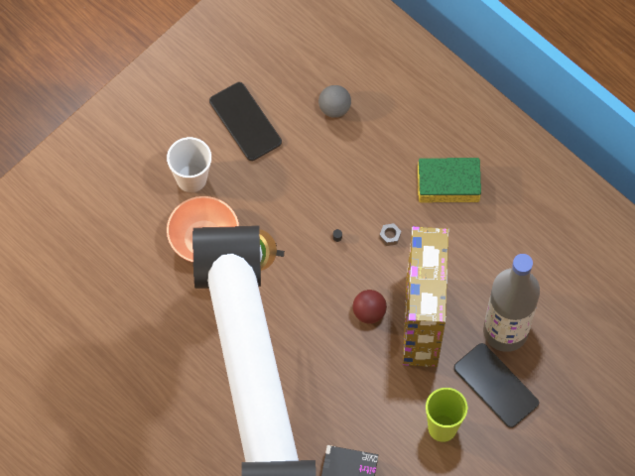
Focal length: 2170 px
true width of the phone at column 245, row 121:
7cm.
depth reading for the cup at column 190, row 163:
373cm.
depth at the phone at column 245, row 121:
376cm.
